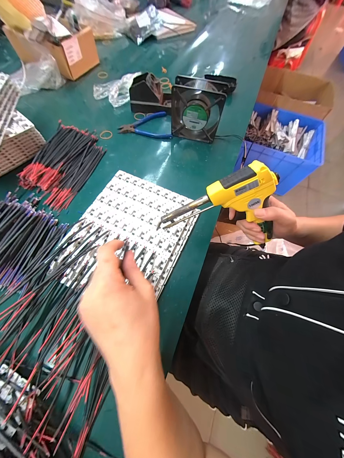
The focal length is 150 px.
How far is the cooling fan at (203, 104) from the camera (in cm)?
37.7
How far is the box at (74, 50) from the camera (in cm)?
51.6
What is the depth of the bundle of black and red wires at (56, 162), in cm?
37.1
